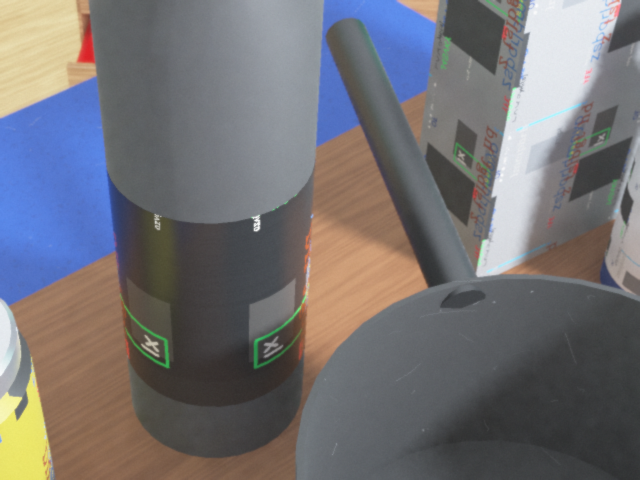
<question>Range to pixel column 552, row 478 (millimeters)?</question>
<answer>541</answer>
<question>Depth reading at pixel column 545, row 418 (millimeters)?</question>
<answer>541</answer>
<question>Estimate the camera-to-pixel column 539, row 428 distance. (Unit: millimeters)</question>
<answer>547</answer>
